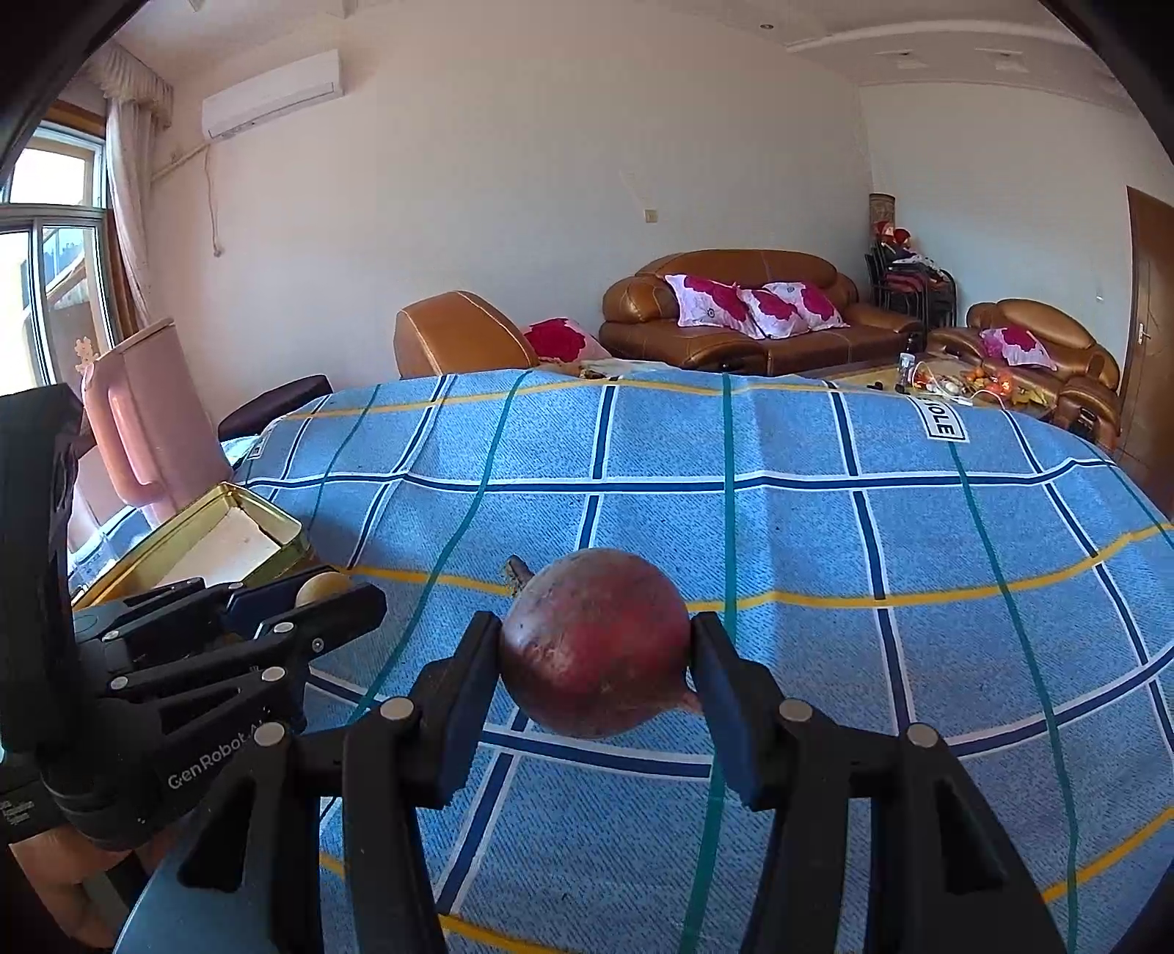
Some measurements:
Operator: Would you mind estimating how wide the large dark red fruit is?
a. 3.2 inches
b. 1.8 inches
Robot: b. 1.8 inches
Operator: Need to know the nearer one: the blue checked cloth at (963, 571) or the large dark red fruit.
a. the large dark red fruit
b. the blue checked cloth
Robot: a. the large dark red fruit
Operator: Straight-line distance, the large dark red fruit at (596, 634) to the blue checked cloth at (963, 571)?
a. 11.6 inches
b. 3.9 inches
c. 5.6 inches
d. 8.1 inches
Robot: d. 8.1 inches
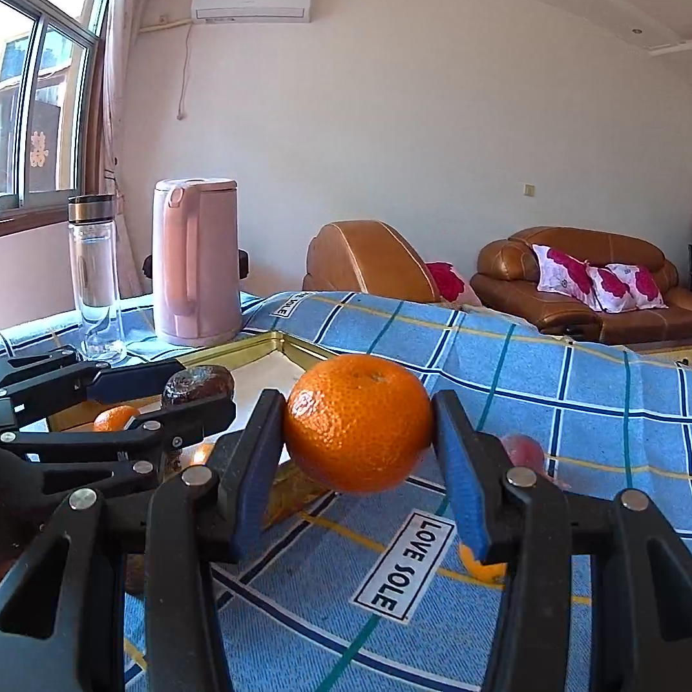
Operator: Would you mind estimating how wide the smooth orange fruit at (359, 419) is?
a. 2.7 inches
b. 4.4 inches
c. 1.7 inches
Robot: c. 1.7 inches
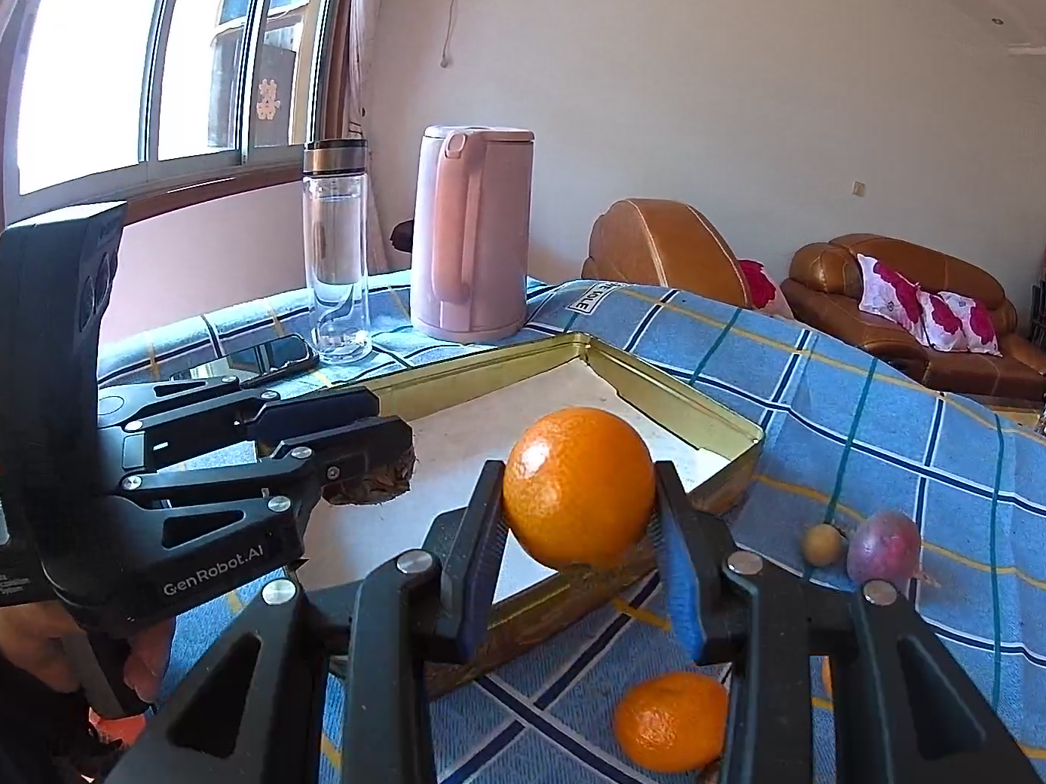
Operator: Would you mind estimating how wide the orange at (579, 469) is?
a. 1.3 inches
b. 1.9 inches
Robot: a. 1.3 inches
